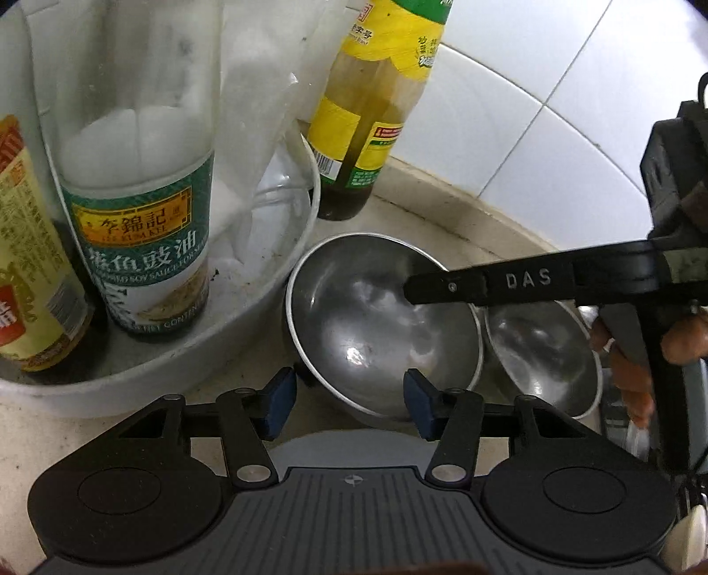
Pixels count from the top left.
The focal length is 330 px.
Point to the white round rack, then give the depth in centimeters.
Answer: (248, 318), 15 centimetres
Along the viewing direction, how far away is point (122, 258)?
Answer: About 9 centimetres.
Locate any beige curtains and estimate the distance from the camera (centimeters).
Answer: Not in this picture.
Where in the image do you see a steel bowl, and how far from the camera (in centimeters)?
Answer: (379, 318), 19 centimetres
